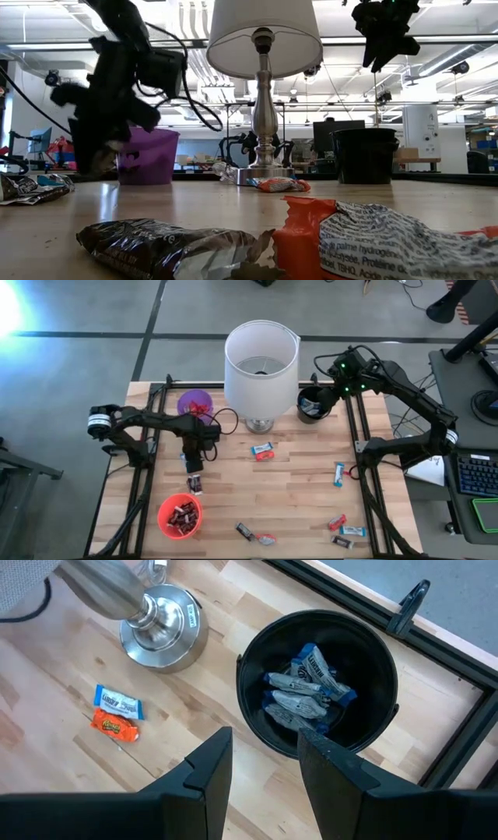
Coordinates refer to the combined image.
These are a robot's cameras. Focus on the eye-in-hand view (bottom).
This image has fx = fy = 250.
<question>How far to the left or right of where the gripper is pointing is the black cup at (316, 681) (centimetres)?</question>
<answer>For the black cup at (316, 681): 7.5 cm right.</answer>
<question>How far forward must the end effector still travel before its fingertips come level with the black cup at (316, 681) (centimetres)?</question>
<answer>Still 20.6 cm.</answer>
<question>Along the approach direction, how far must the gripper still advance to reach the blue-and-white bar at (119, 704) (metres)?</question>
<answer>The blue-and-white bar at (119, 704): 0.254 m.</answer>
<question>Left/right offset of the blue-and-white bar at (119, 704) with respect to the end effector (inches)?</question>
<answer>Approximately 8.0 in left.</answer>
